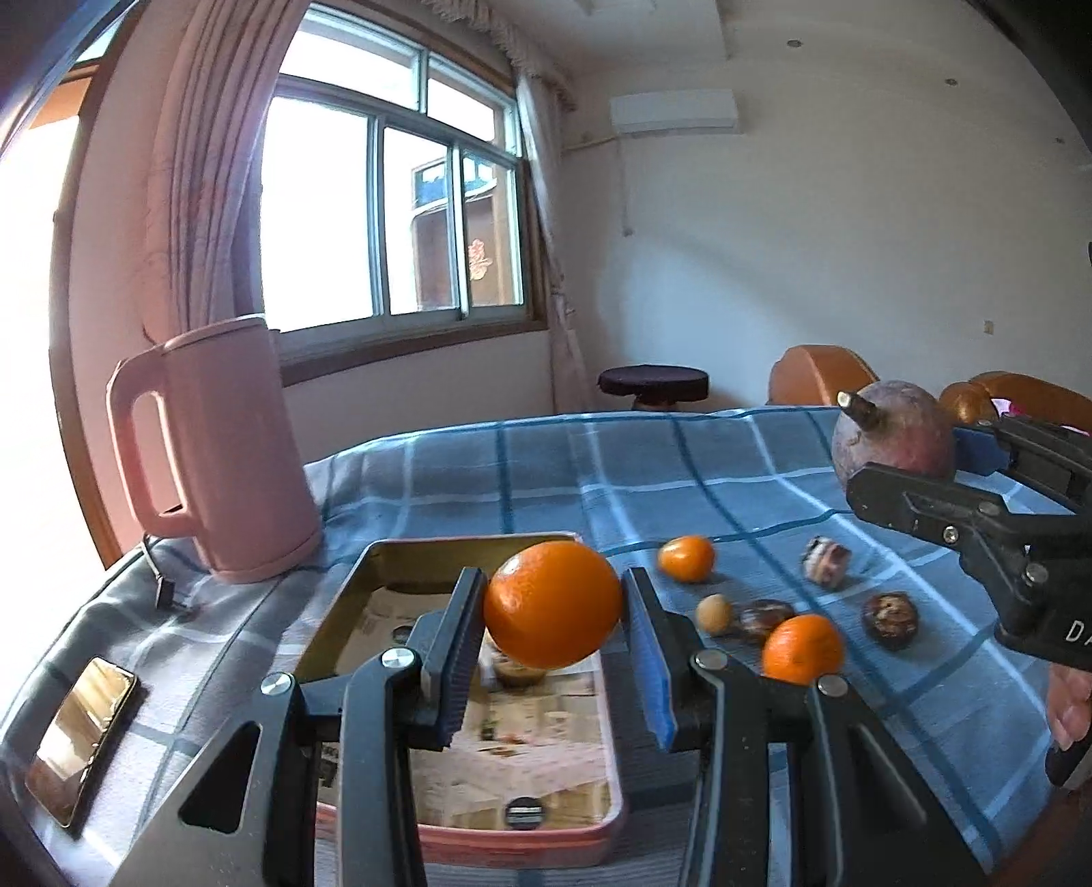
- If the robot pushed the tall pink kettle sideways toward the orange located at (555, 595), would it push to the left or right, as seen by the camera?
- Right
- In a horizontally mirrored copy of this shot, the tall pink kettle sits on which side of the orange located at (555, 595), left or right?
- Right
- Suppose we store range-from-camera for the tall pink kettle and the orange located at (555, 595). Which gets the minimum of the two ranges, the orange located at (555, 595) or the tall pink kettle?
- The orange
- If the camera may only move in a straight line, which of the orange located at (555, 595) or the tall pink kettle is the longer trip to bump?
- The tall pink kettle
